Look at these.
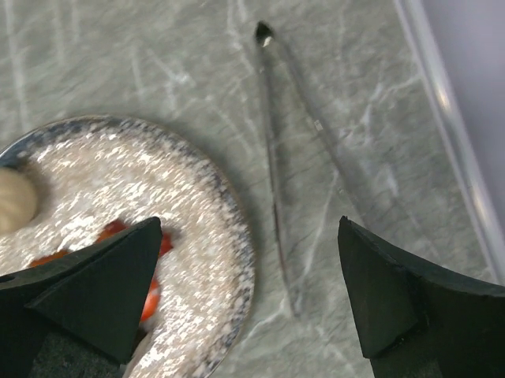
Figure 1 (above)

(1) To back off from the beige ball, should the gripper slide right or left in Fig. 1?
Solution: right
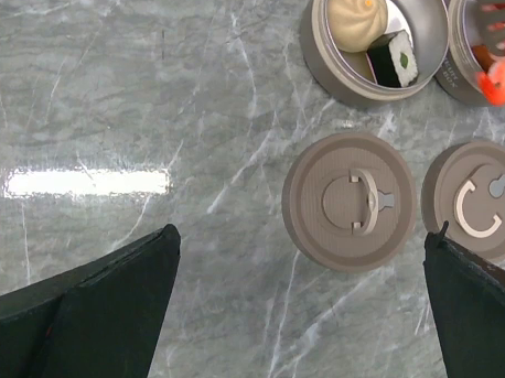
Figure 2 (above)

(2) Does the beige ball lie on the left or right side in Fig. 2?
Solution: right
